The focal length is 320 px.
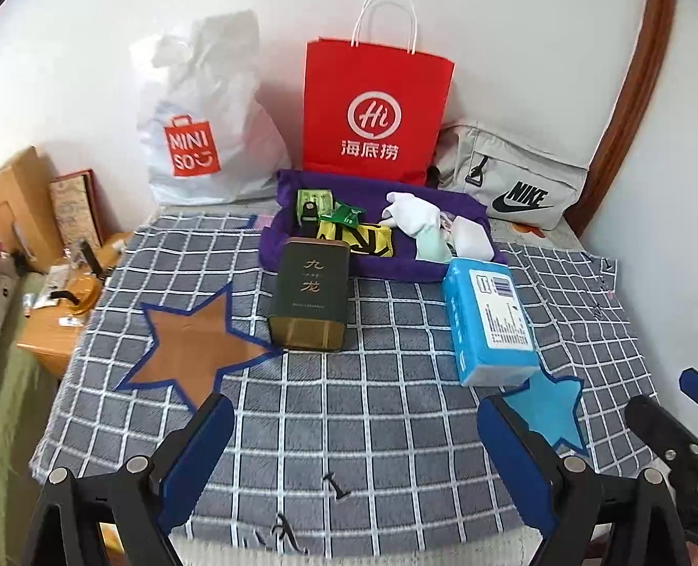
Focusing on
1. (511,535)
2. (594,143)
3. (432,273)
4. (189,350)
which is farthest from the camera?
(594,143)

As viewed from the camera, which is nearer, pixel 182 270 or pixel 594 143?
pixel 182 270

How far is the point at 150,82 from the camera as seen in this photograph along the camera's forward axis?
32.0 centimetres

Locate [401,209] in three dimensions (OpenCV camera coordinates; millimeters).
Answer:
(78, -110, 462)

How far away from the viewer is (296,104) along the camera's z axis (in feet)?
1.77

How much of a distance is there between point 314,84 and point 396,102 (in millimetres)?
131

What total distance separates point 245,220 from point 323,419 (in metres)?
0.33

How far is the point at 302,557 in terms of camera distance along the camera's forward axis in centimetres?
20.1

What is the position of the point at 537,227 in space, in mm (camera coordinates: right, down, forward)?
(407, -129, 602)

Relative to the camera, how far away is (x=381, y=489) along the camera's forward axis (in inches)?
10.02

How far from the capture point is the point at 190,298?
0.38m

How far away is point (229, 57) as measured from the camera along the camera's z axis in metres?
0.32

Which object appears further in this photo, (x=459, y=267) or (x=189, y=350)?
(x=459, y=267)

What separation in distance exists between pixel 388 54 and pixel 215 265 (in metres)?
0.40

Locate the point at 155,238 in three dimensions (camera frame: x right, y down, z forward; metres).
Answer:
(-0.305, -0.077, 0.435)

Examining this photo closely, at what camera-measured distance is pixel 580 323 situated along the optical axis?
41.8cm

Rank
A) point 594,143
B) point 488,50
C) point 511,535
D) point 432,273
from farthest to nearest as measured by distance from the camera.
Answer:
point 594,143
point 488,50
point 432,273
point 511,535

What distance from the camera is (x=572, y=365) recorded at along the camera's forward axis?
354 mm

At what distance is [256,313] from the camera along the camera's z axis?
370mm

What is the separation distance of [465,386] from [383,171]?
1.269 ft

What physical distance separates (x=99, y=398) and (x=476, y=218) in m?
0.61

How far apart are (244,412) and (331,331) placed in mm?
123

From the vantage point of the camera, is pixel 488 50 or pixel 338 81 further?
pixel 488 50
